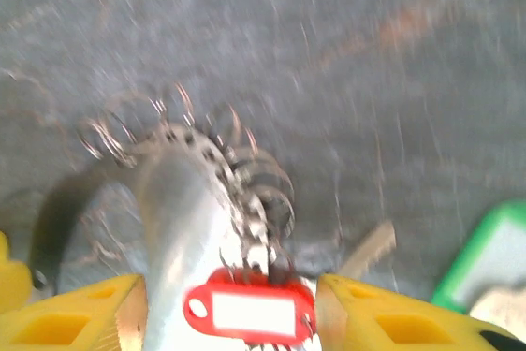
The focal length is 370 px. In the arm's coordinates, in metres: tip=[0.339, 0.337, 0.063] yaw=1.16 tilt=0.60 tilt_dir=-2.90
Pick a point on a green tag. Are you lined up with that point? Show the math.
Green tag: pixel (489, 259)
Going straight down, the gripper lands at: (279, 249)
Error right in the picture ≈ 0.066 m
Error up in the picture ≈ 0.003 m
Picture right, in the arm's axes = (cos(yaw), sin(yaw)) = (cos(1.16), sin(1.16)) = (0.399, 0.917)
Picture up, in the arm's axes = (-sin(yaw), cos(yaw)) = (-0.917, 0.399)
Move = error right · picture right + error up · picture up = 0.066 · (0.399, 0.917) + 0.003 · (-0.917, 0.399) = (0.024, 0.062) m
Goal = tip + move = (0.339, 0.337) + (0.024, 0.062) = (0.363, 0.399) m
Distance to move = √(0.024² + 0.062²) = 0.066 m
Lined up (within 0.02 m)? 0.066 ≥ 0.02, so no
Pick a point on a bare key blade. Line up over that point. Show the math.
Bare key blade: pixel (372, 250)
Going straight down, the gripper lands at: (279, 249)
Error right in the picture ≈ 0.033 m
Error up in the picture ≈ 0.002 m
Picture right, in the arm's axes = (cos(yaw), sin(yaw)) = (cos(1.16), sin(1.16)) = (0.399, 0.917)
Picture up, in the arm's axes = (-sin(yaw), cos(yaw)) = (-0.917, 0.399)
Move = error right · picture right + error up · picture up = 0.033 · (0.399, 0.917) + 0.002 · (-0.917, 0.399) = (0.011, 0.031) m
Goal = tip + move = (0.339, 0.337) + (0.011, 0.031) = (0.350, 0.368) m
Distance to move = √(0.011² + 0.031²) = 0.033 m
Lined up already (within 0.02 m)? 0.033 ≥ 0.02, so no
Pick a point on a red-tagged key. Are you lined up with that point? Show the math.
Red-tagged key: pixel (250, 311)
Going straight down, the gripper lands at: (279, 249)
Error right in the picture ≈ -0.008 m
Error up in the picture ≈ -0.021 m
Picture right, in the arm's axes = (cos(yaw), sin(yaw)) = (cos(1.16), sin(1.16)) = (0.399, 0.917)
Picture up, in the arm's axes = (-sin(yaw), cos(yaw)) = (-0.917, 0.399)
Move = error right · picture right + error up · picture up = -0.008 · (0.399, 0.917) + (-0.021) · (-0.917, 0.399) = (0.016, -0.016) m
Goal = tip + move = (0.339, 0.337) + (0.016, -0.016) = (0.355, 0.321) m
Distance to move = √(0.016² + (-0.016)²) = 0.023 m
Lined up (within 0.02 m)? 0.023 ≥ 0.02, so no
